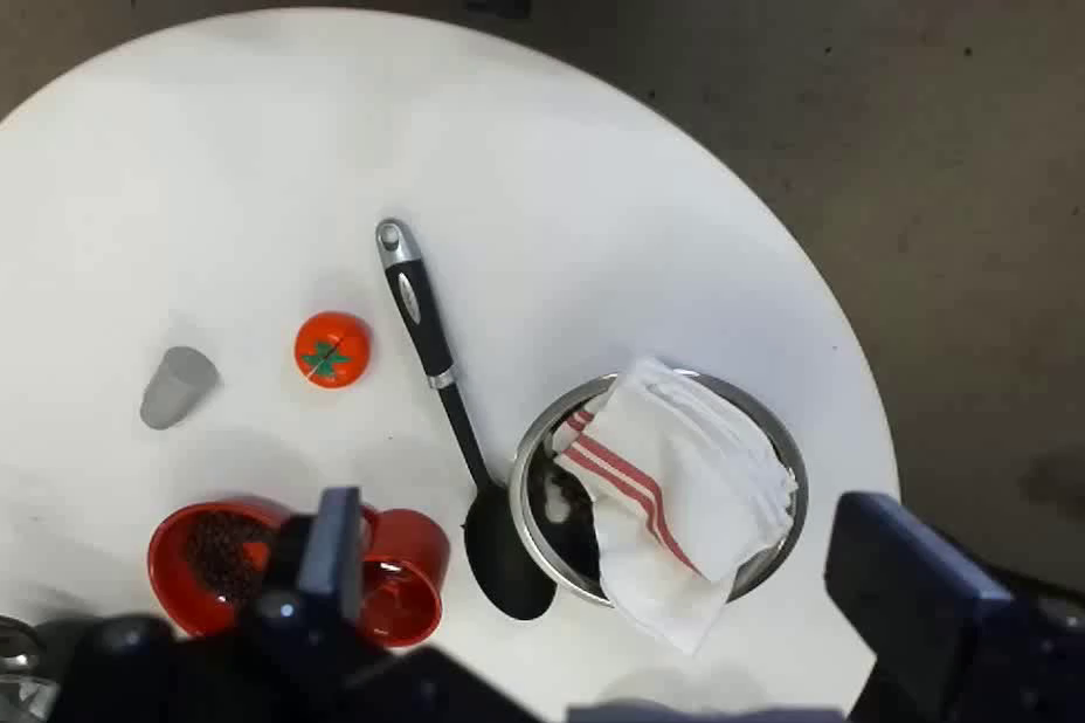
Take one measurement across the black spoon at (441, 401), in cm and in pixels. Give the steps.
Physical size ≈ 33.4 cm
Edges: (375, 236), (529, 618)
Apparent size = √((529 - 375)² + (618 - 236)²) = 412 px
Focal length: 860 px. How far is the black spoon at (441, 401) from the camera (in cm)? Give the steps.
Depth = focal length · physical size / apparent size = 860 · 33.4 / 412 = 69.7 cm
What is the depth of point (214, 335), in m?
0.713
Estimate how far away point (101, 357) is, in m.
0.744
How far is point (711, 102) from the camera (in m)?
1.197
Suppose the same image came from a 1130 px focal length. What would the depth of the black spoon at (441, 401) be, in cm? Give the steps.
Depth = focal length · physical size / apparent size = 1130 · 33.4 / 412 = 91.6 cm
